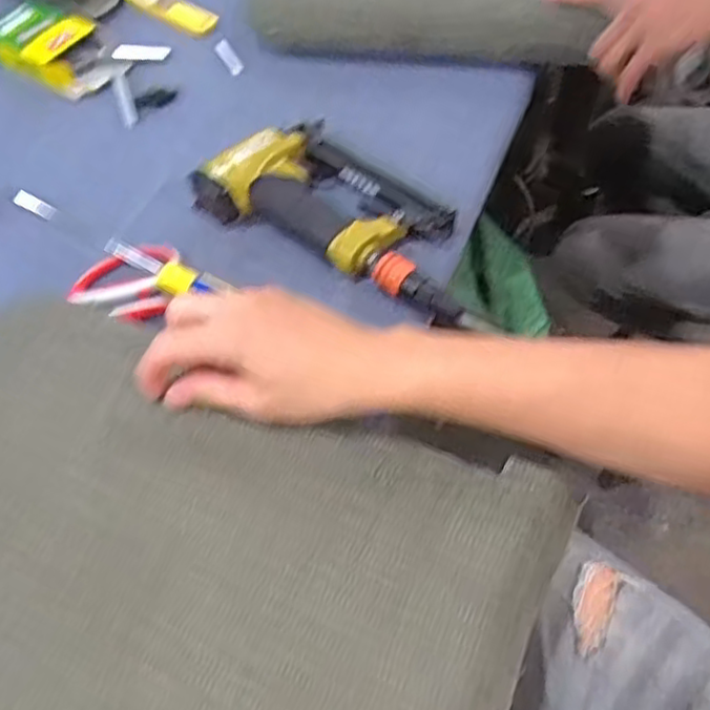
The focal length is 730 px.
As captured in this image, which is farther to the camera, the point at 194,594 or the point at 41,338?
the point at 41,338

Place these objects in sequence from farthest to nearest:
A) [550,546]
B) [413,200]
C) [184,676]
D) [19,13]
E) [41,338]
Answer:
[19,13] > [413,200] > [41,338] > [550,546] > [184,676]

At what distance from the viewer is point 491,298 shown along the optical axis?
0.892 m

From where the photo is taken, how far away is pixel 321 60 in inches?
30.13

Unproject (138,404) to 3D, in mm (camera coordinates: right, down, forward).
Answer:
(-139, 32, 467)

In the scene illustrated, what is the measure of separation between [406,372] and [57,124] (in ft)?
1.725

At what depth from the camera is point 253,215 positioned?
632 mm

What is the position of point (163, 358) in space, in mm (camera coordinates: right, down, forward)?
(-116, 2, 439)

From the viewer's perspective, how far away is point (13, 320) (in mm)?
511

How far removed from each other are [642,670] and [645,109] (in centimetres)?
80.2

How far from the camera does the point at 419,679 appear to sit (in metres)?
0.369

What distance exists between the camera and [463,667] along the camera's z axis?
1.221 ft

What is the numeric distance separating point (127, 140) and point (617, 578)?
60.0cm

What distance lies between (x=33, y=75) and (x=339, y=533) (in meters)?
0.640

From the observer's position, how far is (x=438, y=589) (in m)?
0.393

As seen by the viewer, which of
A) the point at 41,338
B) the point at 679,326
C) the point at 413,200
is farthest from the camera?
the point at 679,326

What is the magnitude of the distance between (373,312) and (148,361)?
204 mm

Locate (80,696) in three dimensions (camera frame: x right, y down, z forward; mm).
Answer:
(-138, 172, 366)

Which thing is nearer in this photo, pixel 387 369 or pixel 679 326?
pixel 387 369

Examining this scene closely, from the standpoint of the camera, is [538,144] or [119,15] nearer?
[119,15]

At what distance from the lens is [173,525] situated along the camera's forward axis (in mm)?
422

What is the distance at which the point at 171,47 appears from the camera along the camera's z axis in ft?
2.746
